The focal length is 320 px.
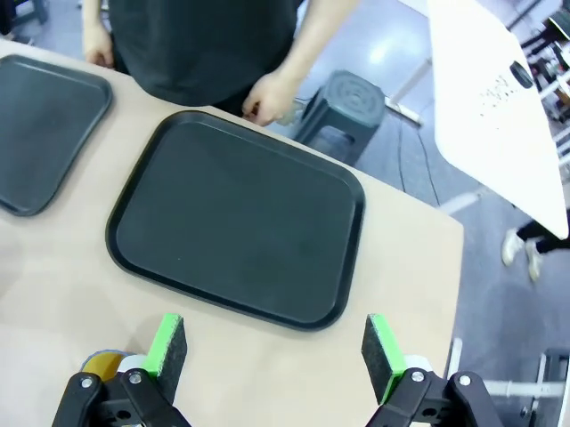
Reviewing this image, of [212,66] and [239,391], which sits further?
[212,66]

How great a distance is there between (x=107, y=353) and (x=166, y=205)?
0.732 feet

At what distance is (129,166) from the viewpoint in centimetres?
42.7

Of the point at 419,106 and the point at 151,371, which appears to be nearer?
the point at 151,371

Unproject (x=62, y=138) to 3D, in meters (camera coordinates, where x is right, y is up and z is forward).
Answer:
(-0.345, 0.129, 0.404)

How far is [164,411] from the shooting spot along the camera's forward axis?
75mm

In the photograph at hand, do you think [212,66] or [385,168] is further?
[385,168]

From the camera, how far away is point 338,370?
423mm

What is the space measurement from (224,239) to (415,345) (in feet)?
1.127

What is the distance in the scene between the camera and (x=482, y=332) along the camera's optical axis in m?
1.533

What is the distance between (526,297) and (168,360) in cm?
240.2

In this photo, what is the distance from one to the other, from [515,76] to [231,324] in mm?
815

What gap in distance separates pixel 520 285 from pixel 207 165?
2.198 metres

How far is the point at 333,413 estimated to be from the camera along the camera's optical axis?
1.312 feet

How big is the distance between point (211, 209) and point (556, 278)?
108.74 inches

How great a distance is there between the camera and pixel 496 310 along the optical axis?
161.3 cm

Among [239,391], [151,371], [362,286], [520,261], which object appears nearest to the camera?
[151,371]

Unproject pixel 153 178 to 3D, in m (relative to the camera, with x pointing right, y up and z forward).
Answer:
(-0.187, 0.061, 0.430)

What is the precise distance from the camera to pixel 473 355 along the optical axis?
4.823ft

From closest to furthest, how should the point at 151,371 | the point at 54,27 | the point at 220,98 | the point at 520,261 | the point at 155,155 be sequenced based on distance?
the point at 151,371
the point at 155,155
the point at 220,98
the point at 54,27
the point at 520,261

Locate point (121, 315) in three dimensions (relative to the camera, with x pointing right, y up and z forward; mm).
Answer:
(-210, -120, 365)

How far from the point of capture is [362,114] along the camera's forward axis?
1212 mm

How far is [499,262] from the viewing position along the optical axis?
68.45 inches
